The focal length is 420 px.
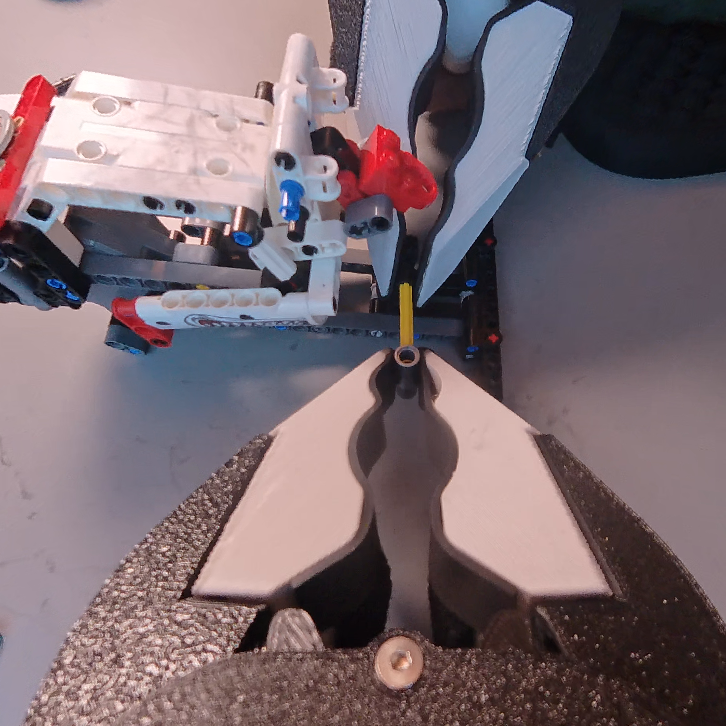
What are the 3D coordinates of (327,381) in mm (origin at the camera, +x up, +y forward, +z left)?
(-10, 184, 14)

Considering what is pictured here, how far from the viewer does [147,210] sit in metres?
0.125

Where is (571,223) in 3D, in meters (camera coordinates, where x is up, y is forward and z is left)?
(0.068, 0.205, -0.106)

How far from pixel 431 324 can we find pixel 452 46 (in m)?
0.104

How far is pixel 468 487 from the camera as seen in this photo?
0.258 ft

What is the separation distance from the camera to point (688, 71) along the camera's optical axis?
212 millimetres

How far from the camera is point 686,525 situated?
0.142 metres

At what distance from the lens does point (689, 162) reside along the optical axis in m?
0.202

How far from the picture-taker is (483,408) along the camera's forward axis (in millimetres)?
102

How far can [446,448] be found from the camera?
0.098m

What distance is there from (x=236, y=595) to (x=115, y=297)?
0.131 meters

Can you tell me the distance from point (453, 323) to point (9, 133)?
14.9cm

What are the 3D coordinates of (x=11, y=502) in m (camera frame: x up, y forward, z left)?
(-0.057, 0.177, 0.136)

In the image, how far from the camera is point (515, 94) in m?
0.141

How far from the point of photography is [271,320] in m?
0.151

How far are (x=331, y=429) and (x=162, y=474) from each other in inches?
4.31
